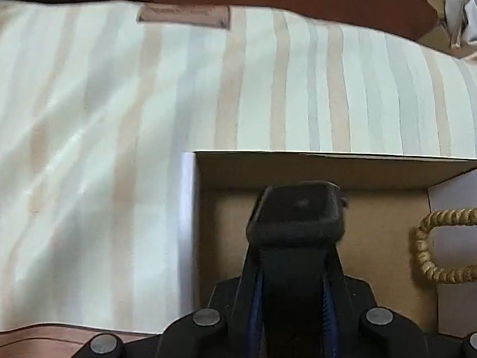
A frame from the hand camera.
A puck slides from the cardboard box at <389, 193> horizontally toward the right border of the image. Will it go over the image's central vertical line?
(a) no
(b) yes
a
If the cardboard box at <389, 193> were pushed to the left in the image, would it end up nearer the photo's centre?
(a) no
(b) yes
b
